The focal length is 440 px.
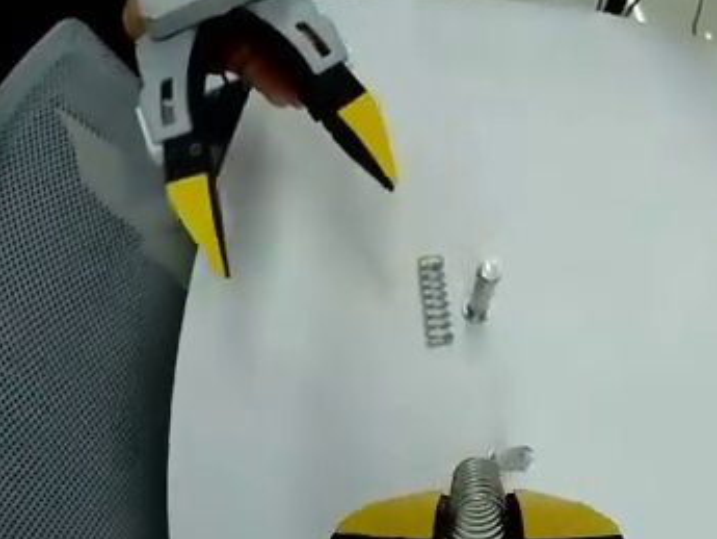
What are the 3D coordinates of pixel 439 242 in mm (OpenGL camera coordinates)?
(51, 17, -274)

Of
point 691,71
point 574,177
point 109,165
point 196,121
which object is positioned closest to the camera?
point 196,121

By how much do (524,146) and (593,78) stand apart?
12.4cm

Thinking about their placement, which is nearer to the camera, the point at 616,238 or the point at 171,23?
the point at 171,23

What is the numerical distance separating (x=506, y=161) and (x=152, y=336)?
279 mm

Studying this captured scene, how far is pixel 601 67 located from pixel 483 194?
20.5cm

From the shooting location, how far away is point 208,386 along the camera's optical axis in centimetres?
25.3

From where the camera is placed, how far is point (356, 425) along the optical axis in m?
0.231

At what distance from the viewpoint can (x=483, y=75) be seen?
341 mm

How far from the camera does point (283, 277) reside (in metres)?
0.278

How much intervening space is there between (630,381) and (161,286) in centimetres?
31.8

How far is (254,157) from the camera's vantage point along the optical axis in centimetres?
32.8

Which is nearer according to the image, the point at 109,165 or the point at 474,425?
the point at 474,425

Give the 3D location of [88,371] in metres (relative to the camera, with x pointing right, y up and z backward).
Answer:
(-0.172, -0.057, -0.233)

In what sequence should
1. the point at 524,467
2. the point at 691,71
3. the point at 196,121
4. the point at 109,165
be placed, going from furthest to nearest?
the point at 691,71 > the point at 109,165 > the point at 196,121 > the point at 524,467

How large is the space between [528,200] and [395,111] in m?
0.127

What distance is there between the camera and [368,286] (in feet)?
0.874

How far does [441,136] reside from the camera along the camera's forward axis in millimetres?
314

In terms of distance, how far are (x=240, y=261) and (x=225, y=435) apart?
0.112 m

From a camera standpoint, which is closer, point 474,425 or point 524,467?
point 524,467

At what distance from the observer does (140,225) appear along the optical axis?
28.1 centimetres

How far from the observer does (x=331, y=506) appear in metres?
0.213

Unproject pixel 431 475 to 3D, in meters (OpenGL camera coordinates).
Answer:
(0.035, -0.109, -0.213)
